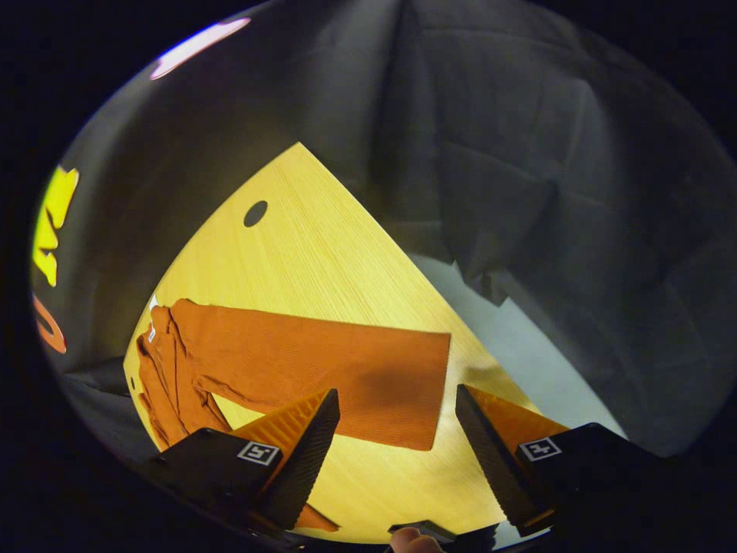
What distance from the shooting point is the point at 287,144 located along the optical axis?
42.4 centimetres

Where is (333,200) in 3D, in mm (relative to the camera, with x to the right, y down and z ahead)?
(-49, -116, 318)

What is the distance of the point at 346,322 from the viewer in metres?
0.260

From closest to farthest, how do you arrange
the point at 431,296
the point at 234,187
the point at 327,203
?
the point at 431,296
the point at 327,203
the point at 234,187

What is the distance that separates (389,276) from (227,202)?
434mm

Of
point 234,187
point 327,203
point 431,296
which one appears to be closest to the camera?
point 431,296

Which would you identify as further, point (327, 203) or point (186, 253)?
point (186, 253)

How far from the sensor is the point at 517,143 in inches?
10.27

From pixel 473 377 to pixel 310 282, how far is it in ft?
0.724

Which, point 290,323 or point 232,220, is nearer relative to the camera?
point 290,323

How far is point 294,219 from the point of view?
34.6 cm

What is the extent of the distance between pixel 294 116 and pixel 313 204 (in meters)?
0.244

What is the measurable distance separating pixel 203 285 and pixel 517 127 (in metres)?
0.605

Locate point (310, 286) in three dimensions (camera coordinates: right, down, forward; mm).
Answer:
(-72, 13, 299)

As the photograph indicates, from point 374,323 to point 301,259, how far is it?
5.61 inches

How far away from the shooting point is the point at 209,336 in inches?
13.64

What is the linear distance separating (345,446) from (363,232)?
0.282m

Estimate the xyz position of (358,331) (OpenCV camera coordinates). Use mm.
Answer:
(-11, 65, 251)

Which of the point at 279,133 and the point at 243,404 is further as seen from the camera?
the point at 279,133

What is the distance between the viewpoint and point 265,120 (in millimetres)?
341

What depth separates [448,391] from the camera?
19.6 centimetres

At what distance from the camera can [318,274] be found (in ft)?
0.978

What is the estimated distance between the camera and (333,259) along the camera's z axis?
29.2cm
